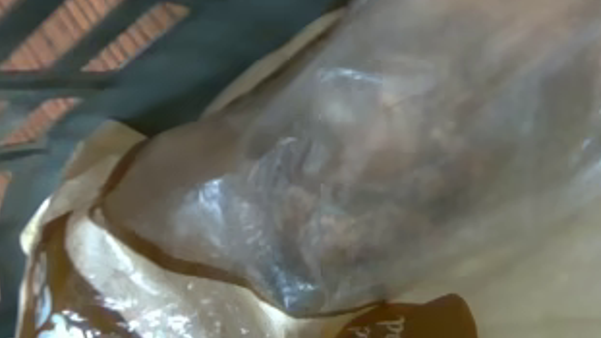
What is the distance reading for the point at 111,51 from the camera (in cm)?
13.7

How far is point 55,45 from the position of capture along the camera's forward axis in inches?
4.78

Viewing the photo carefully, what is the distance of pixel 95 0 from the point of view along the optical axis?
0.378ft

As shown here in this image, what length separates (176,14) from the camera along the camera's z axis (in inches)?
5.39

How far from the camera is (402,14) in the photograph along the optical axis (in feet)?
0.455

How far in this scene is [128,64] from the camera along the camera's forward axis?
147 millimetres

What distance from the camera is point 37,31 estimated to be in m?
0.114

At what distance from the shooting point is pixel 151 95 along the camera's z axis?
0.162m

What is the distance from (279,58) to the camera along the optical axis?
156mm
